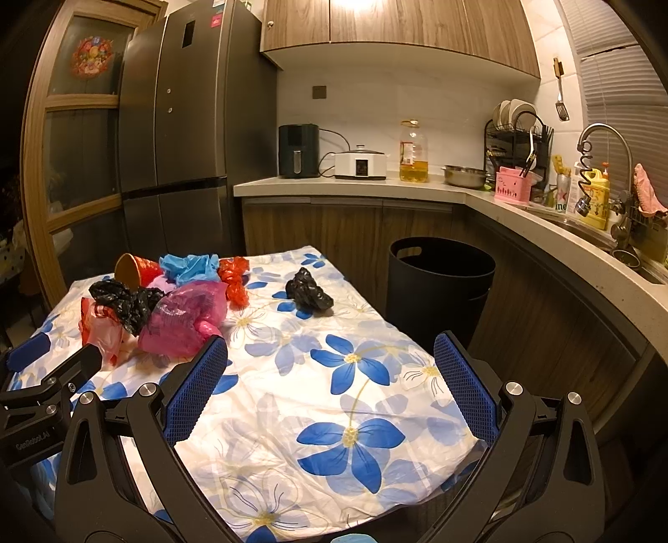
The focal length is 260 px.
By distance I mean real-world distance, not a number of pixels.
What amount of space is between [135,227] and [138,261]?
1.081 m

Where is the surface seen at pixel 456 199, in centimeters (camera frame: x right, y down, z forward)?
(50.0, -26.4, 89.7)

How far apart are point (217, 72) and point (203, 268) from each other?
2.932 ft

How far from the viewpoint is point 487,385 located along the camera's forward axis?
6.8 centimetres

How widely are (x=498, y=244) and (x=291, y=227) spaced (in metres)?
0.808

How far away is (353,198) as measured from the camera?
3.252ft

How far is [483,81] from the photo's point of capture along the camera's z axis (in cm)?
107.1

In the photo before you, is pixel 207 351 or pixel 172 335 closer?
pixel 207 351

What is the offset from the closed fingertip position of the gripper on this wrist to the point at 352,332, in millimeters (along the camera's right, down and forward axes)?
(31, 61, 234)

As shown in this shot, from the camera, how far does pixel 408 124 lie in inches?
44.60

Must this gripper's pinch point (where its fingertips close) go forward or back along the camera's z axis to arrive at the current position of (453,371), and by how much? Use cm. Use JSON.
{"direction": "back", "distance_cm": 4.1}

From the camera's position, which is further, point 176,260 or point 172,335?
point 176,260

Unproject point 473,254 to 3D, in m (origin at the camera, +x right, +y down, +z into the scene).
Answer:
(0.322, -0.025, 0.509)

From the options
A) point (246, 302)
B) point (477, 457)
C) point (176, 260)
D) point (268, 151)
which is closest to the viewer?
point (477, 457)

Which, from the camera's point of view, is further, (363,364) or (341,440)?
(363,364)

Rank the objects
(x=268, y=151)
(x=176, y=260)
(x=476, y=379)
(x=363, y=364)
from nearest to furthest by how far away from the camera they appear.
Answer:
(x=476, y=379), (x=363, y=364), (x=176, y=260), (x=268, y=151)

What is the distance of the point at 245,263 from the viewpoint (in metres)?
0.503

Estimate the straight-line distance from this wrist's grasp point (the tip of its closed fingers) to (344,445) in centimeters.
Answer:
15.8

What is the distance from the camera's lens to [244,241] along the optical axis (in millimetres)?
1165

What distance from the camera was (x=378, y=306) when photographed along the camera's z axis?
1162mm

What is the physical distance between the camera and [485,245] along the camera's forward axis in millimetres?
750

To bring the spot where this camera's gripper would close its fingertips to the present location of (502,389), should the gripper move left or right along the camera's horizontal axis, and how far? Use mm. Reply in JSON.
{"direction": "right", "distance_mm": 57}

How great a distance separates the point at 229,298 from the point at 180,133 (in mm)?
892

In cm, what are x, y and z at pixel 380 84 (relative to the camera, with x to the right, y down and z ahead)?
(30.4, -109.2, 122.6)

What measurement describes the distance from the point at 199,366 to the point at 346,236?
991 millimetres

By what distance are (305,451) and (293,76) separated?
1758 mm

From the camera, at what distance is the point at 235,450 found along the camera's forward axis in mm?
187
